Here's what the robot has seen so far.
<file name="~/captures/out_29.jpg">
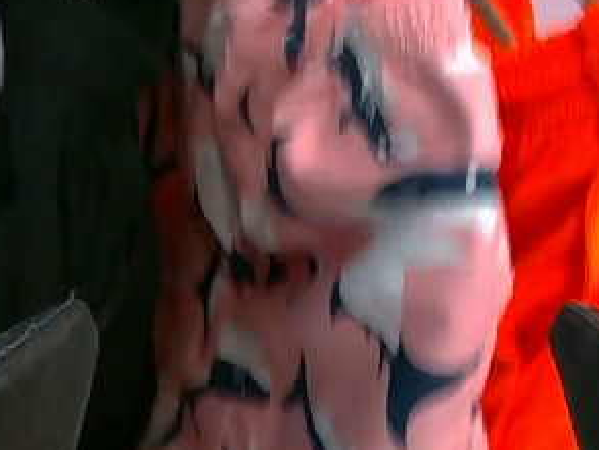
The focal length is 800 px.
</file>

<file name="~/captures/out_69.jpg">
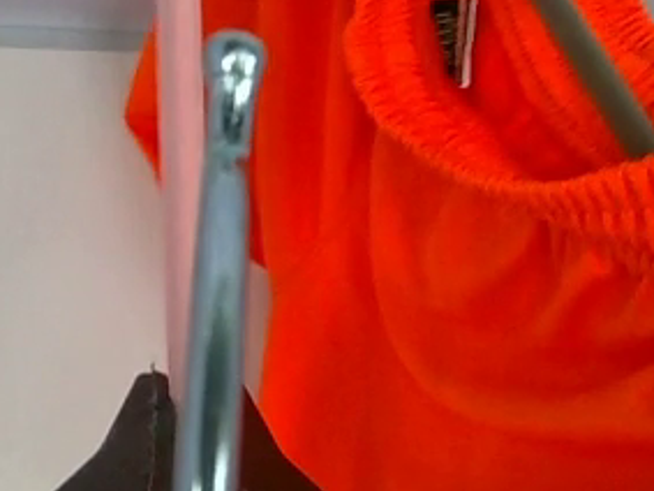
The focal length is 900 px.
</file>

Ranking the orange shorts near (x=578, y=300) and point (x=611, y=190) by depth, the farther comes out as the orange shorts near (x=578, y=300).
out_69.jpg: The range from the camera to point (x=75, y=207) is 60 cm.
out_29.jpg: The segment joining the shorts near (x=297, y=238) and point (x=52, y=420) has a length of 25 cm.
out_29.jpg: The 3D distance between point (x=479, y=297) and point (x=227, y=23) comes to 23 cm.
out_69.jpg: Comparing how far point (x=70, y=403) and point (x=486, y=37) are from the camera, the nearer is point (x=486, y=37).
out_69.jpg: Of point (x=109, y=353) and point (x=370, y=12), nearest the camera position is point (x=370, y=12).
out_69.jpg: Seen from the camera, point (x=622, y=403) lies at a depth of 28 cm.
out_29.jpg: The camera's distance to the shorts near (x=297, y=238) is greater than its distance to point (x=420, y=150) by 8 cm.
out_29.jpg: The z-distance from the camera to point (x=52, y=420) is 13 cm.
